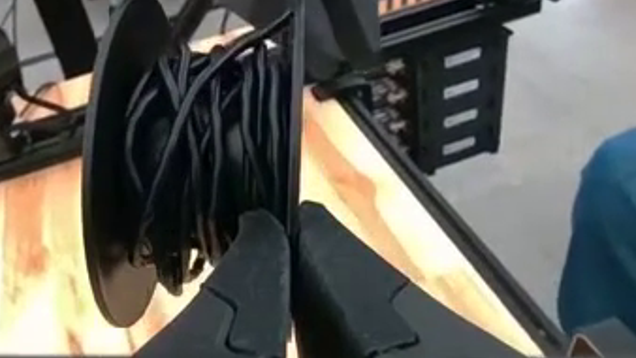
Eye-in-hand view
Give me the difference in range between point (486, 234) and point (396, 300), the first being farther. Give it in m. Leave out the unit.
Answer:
1.44
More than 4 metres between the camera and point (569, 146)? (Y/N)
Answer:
N
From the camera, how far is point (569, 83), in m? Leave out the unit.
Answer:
1.94
